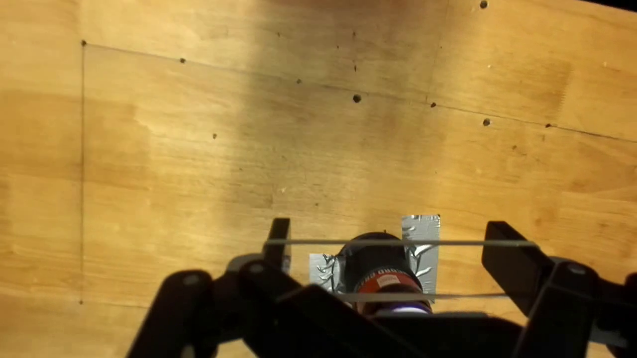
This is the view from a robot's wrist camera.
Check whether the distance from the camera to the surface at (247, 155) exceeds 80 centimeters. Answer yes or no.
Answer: no
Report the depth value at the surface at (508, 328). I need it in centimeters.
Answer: About 9.1 centimeters from the camera.
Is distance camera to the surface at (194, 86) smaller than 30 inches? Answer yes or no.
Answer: yes
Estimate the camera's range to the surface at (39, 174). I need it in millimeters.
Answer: 416 millimeters.
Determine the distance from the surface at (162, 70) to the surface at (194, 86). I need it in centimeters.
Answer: approx 3.6 centimeters
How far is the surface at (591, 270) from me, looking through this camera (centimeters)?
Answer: Somewhere near 11.6 centimeters.
